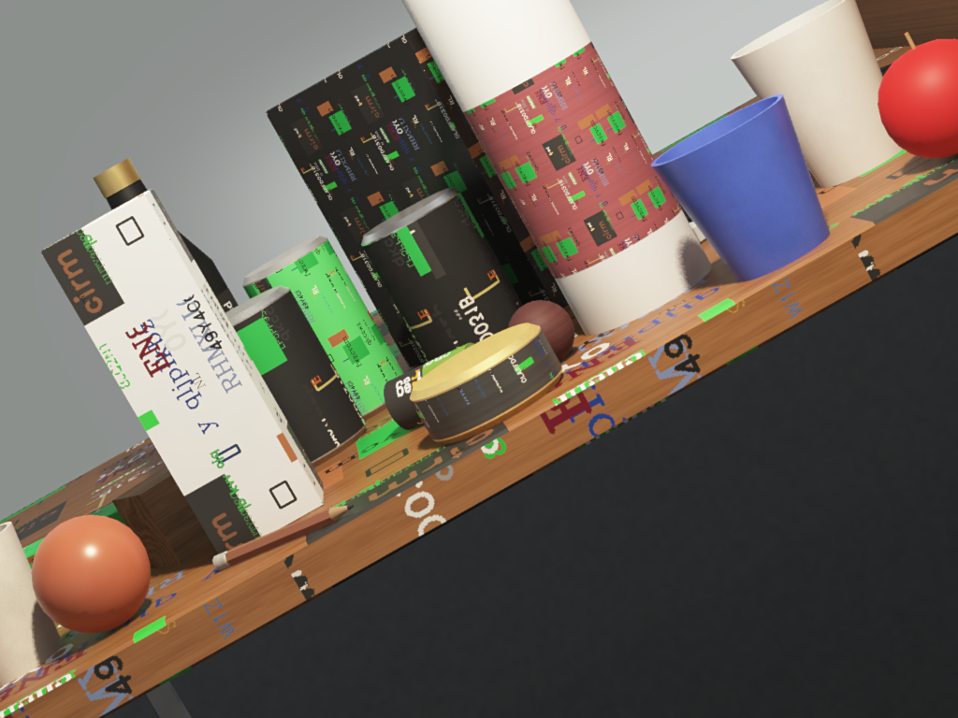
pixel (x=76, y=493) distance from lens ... 1.96 meters.
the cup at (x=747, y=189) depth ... 1.20 meters.
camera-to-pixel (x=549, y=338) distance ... 1.28 meters.
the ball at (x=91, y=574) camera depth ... 1.21 meters.
